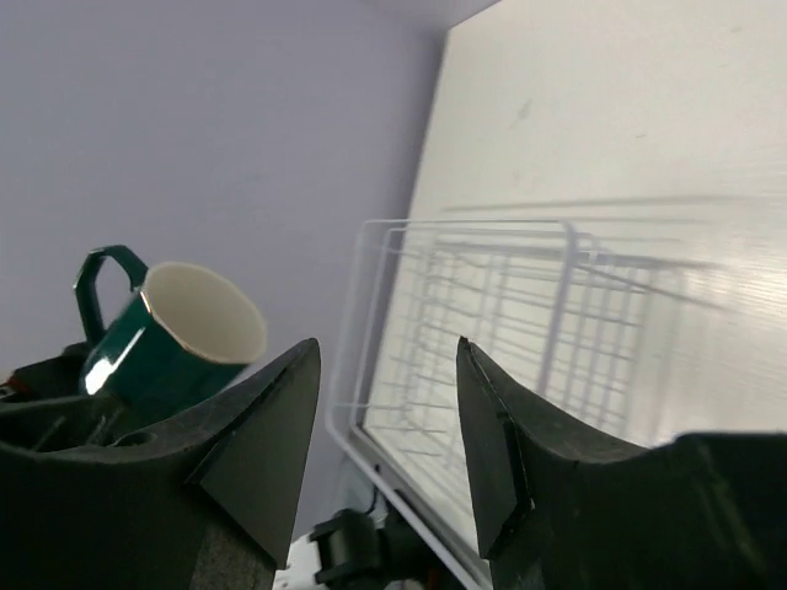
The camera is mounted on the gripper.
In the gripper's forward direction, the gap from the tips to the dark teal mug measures 8 cm.
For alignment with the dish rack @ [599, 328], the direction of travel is right.
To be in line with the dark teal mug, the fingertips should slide 12 cm left.
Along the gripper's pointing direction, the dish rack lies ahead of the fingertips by 19 cm.
